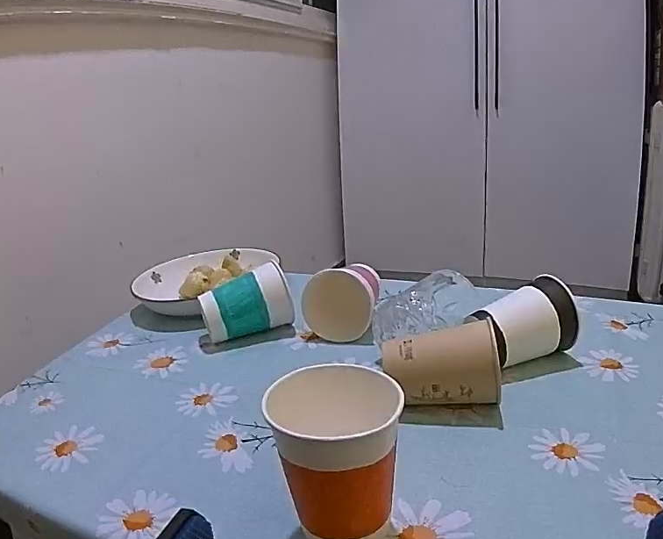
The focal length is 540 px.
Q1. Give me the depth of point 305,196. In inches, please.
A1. Depth: 68.2 in.

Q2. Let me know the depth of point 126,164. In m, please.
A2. 1.022 m or so.

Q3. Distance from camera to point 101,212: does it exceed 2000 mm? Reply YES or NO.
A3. NO

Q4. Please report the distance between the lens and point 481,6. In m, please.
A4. Point 481,6 sits about 1.539 m away.

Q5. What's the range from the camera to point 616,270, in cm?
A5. Somewhere near 159.7 cm.

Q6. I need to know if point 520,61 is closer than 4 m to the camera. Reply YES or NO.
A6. YES

